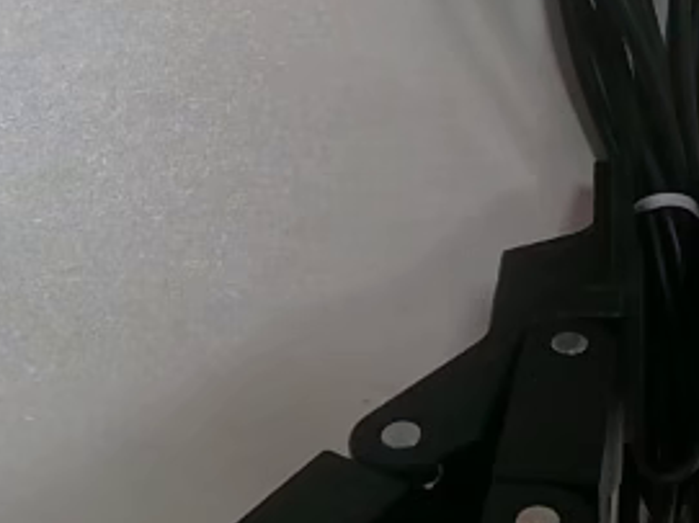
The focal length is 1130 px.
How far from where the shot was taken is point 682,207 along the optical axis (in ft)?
0.48

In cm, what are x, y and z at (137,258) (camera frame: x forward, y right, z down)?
(17.6, -3.0, -0.1)

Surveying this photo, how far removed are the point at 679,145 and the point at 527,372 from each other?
5.5 centimetres

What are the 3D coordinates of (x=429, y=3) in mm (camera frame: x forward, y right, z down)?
(180, 13, -41)

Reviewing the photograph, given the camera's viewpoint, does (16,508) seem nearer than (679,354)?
No

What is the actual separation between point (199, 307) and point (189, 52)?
1.51 inches

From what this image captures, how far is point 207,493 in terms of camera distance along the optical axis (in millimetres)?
177

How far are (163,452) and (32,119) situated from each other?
5.2 centimetres

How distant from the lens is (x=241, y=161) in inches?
6.99

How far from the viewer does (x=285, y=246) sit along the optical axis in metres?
0.18

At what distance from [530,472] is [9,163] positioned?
105 millimetres

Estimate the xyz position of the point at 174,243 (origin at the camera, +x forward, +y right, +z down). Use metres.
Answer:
(0.177, -0.025, -0.003)

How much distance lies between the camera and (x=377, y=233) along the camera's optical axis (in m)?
0.18

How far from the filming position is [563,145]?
0.18m

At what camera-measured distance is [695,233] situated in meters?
0.15

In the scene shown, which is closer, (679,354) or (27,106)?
(679,354)

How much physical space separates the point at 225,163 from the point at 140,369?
0.03 m

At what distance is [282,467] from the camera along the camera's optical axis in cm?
17.8

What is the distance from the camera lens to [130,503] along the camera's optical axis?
0.18 meters

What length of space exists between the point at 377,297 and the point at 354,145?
2.4 cm
